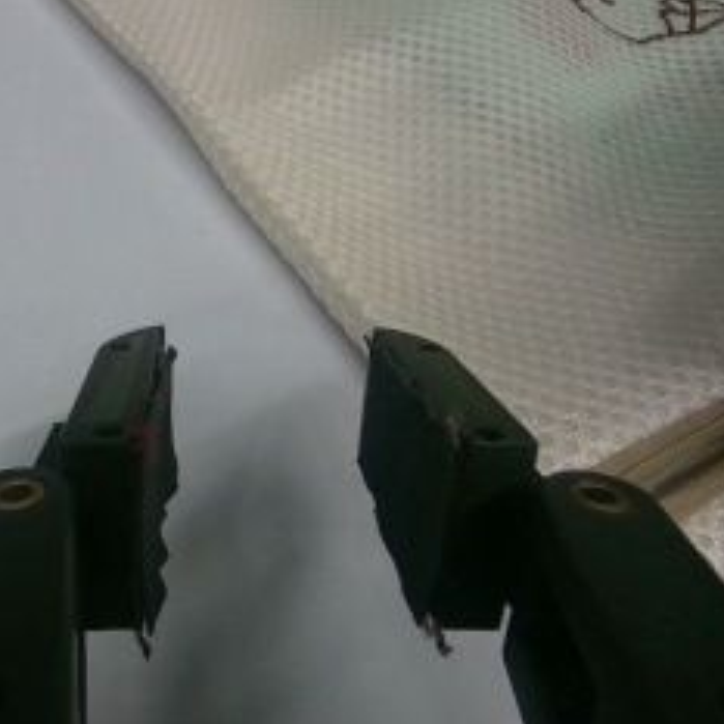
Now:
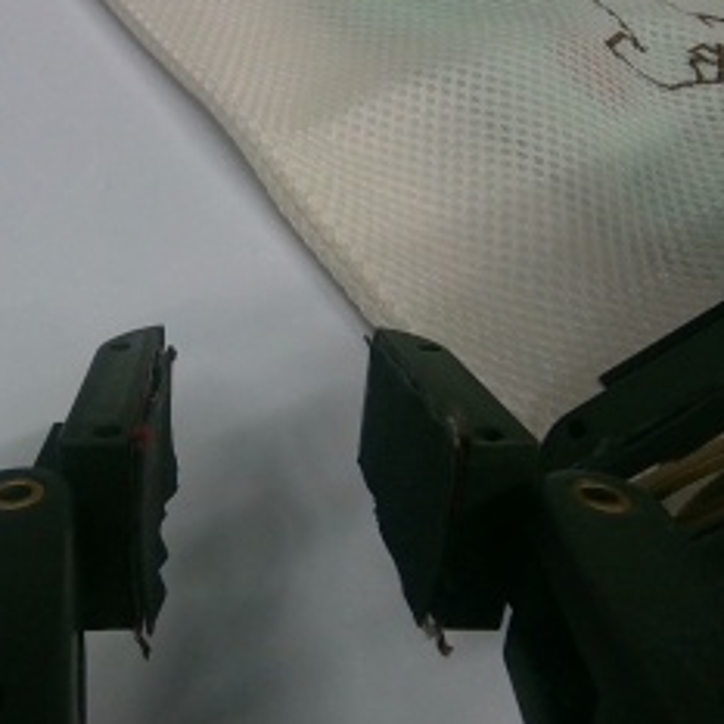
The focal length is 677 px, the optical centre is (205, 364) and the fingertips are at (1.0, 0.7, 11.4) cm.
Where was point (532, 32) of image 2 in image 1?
out of view
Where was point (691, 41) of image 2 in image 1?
out of view
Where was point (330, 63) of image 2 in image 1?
[281, 31]
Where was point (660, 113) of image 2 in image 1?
[628, 69]
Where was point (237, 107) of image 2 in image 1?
[181, 80]
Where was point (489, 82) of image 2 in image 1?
[446, 42]
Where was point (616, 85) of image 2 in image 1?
[581, 41]
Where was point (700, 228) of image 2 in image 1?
[672, 187]
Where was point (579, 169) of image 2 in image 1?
[543, 130]
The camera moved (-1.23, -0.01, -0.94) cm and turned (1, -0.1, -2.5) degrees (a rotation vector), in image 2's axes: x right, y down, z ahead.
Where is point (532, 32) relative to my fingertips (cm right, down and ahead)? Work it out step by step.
Match in image 1: out of view, so can't triangulate
Depth by eye ≈ 21.1 cm
Right of the camera ≈ 10.3 cm
Down from the camera ≈ -10.5 cm
From the fingertips = (right, down, depth) - fingertips = (10.3, -10.5, 21.1) - (1.0, 0.7, 11.4) = (9.3, -11.2, 9.7) cm
Between the fingers? no
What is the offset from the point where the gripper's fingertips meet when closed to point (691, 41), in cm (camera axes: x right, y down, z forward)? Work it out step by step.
Match in image 1: out of view, so can't triangulate
Depth by eye ≈ 21.0 cm
Right of the camera ≈ 15.3 cm
Down from the camera ≈ -10.1 cm
From the fingertips = (right, down, depth) - fingertips = (15.3, -10.1, 21.0) - (1.0, 0.7, 11.4) = (14.3, -10.8, 9.6) cm
Between the fingers? no
